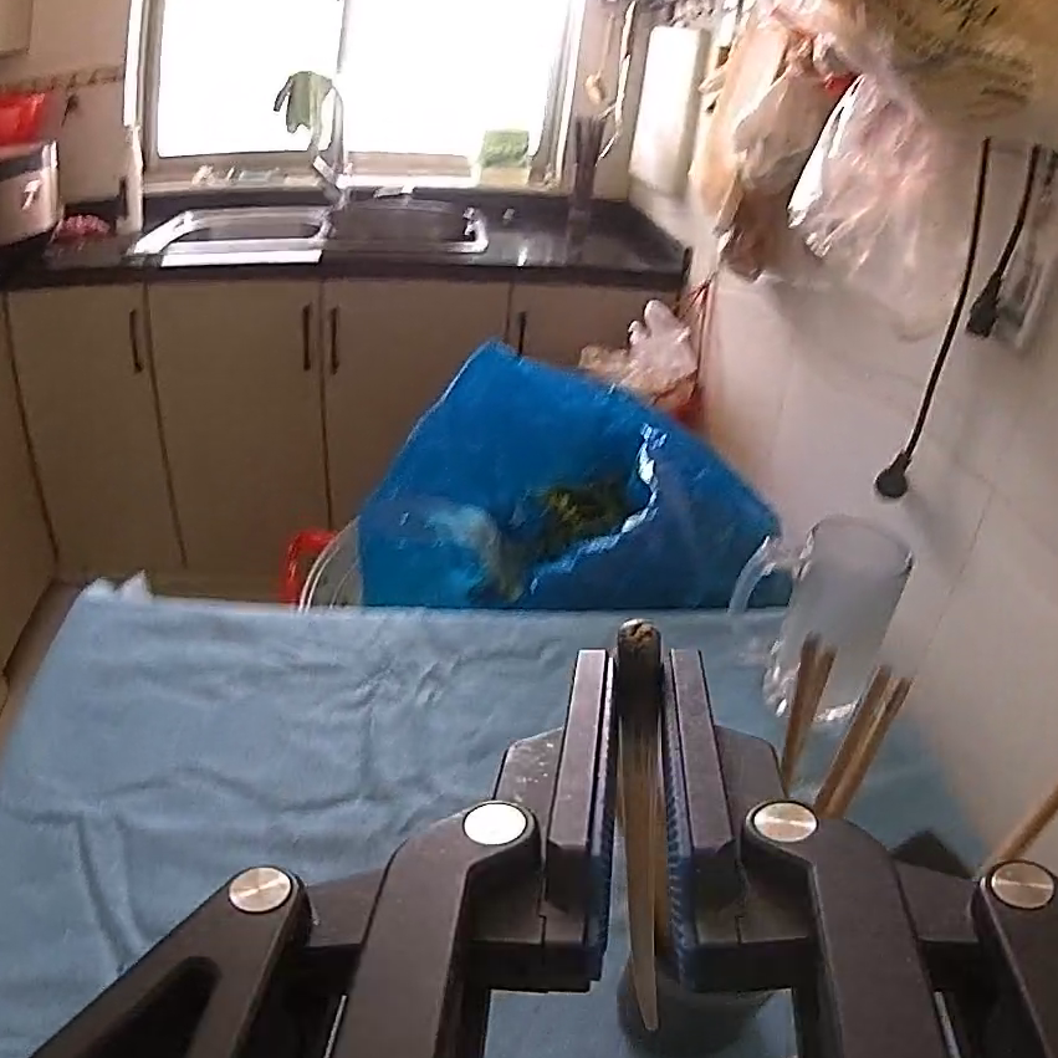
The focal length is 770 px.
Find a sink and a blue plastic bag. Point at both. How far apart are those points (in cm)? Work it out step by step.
Sink: pixel (238, 229), depth ~ 145.6 cm
Blue plastic bag: pixel (548, 502), depth ~ 92.2 cm
Offset across the image ~ 96.5 cm
Depth offset = 145.6 - 92.2 = 53.4 cm
Straight-line distance = sqrt(offset across the image**2 + depth offset**2) = sqrt(96.5**2 + 53.4**2) = 110.3 cm
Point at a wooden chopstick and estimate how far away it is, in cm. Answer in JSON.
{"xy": [644, 838], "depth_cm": 11.9}
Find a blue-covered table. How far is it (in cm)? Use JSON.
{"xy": [213, 763], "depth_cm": 43.9}
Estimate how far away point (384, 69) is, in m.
1.694
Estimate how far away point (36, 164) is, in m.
1.086
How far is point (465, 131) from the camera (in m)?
1.829
